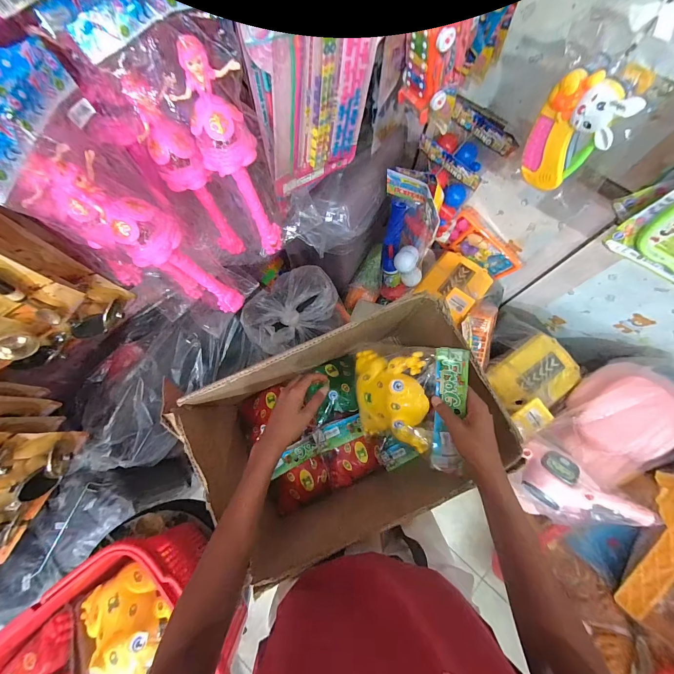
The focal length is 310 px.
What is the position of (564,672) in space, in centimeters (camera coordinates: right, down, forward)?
(21.5, 31.6, 28.9)

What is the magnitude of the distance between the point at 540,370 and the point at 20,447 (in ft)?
4.328

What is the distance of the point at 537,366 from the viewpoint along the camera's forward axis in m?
1.001

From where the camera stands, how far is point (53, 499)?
31.14 inches

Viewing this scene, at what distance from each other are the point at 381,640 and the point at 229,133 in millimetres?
563

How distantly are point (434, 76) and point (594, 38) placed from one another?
24.5cm

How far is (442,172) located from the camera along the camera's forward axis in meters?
0.810

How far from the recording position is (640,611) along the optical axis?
0.801 meters

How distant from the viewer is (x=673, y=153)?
617mm

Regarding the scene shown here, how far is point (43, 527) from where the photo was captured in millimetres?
798

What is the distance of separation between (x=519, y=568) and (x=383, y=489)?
0.310 m

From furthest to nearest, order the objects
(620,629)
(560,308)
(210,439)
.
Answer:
(560,308)
(620,629)
(210,439)

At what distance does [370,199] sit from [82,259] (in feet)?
2.238

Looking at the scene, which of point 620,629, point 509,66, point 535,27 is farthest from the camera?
point 620,629

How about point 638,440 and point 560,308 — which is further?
point 560,308

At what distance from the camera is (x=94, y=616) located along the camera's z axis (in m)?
0.478

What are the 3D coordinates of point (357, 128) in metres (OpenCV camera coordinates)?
(0.041, -0.425, 0.625)

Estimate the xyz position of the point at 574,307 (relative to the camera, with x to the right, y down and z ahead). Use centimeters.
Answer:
(83.5, -10.4, 108.1)

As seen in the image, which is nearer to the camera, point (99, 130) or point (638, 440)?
point (99, 130)

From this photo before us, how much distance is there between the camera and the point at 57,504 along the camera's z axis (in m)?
0.797

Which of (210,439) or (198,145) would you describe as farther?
(210,439)

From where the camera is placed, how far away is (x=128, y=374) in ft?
2.588

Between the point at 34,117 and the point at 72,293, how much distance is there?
0.261 m
